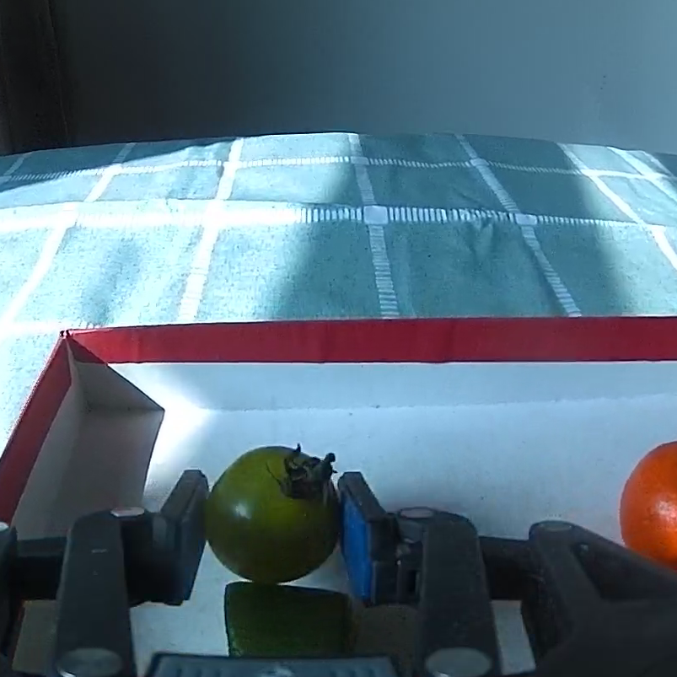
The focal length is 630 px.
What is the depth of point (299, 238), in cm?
33.8
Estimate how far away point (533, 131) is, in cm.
93.6
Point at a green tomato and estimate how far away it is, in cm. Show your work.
Pixel: (271, 514)
Opposite edges: (271, 447), (271, 583)
Span in the image = 583 − 447 = 136 px
True span ≈ 3.2 cm
Depth = focal length × true span / span in the image = 630 × 3.2 / 136 = 14.8 cm
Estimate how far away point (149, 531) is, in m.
0.102
